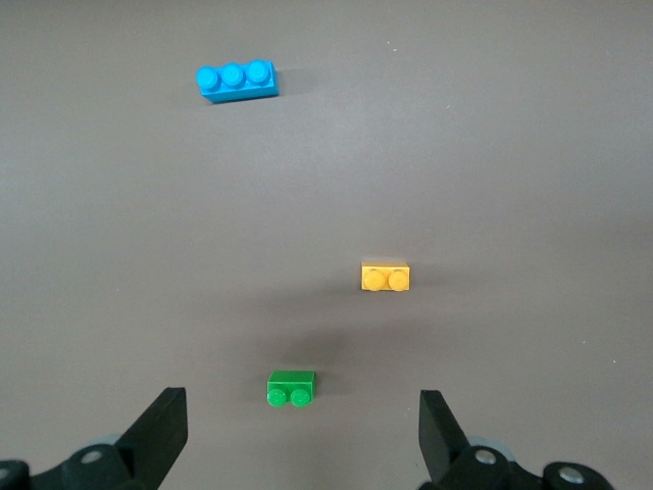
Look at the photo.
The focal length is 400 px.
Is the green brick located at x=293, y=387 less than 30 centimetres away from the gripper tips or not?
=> no
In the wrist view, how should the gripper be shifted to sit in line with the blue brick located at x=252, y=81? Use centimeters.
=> left 8.5 / up 24.0
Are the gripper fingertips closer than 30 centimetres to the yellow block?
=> no
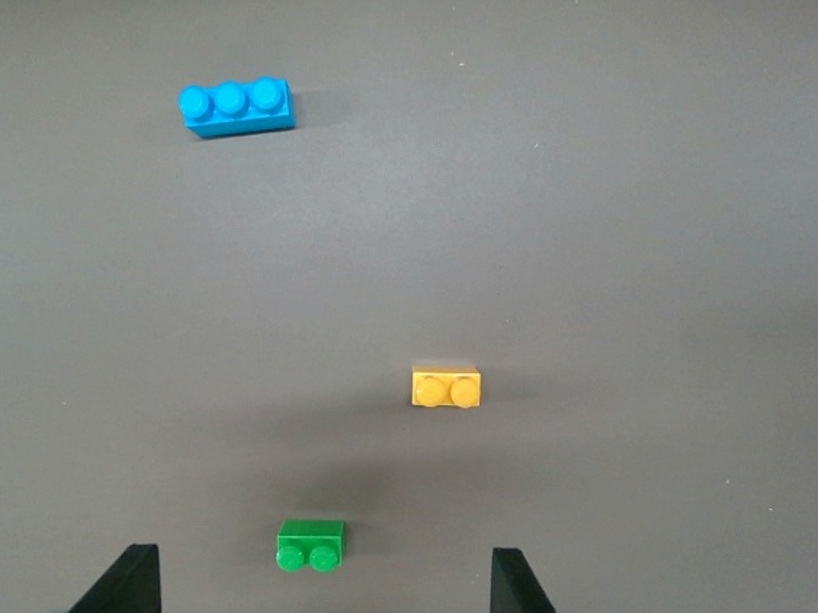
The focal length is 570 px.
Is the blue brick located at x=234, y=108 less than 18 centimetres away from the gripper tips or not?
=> no
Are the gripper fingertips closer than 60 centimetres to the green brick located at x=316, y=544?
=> yes
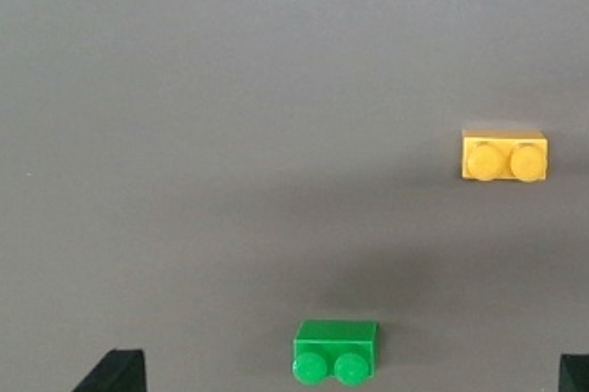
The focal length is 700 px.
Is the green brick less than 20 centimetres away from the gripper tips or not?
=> no
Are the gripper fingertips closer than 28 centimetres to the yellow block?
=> no
